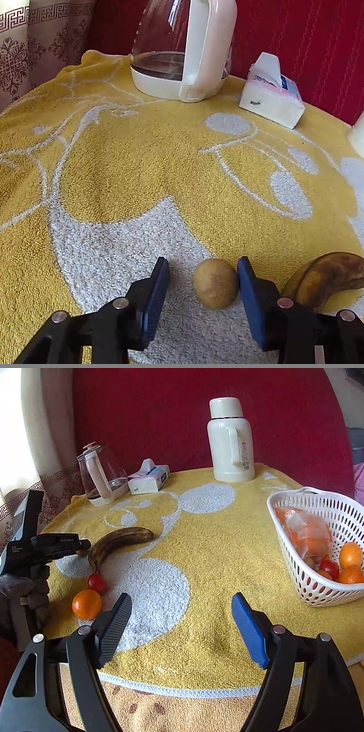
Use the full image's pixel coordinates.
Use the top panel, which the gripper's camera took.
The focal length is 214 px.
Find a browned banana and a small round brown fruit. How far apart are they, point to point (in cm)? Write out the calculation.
Browned banana: pixel (329, 280), depth ≈ 11.4 cm
Small round brown fruit: pixel (215, 283), depth ≈ 10.6 cm
Gap in the image plane ≈ 7.6 cm
Depth gap = 11.4 − 10.6 = 0.8 cm
Distance = √(gap in the image plane² + depth gap²) = √(7.6² + 0.8²) = 7.6 cm
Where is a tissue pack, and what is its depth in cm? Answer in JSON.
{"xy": [270, 90], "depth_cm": 25.3}
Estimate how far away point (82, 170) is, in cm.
14.7
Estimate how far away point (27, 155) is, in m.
0.15
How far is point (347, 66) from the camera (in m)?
0.51
